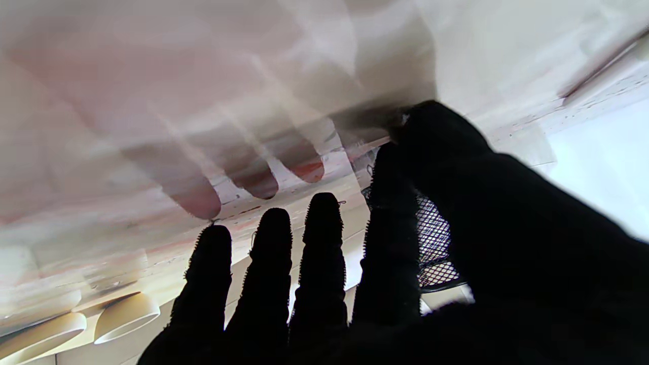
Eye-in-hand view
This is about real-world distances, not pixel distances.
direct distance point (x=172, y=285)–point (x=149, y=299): 2 in
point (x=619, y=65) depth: 4 in
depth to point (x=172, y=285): 21 in
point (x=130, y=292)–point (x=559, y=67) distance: 27 in
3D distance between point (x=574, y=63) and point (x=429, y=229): 7 in
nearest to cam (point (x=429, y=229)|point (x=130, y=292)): point (x=429, y=229)
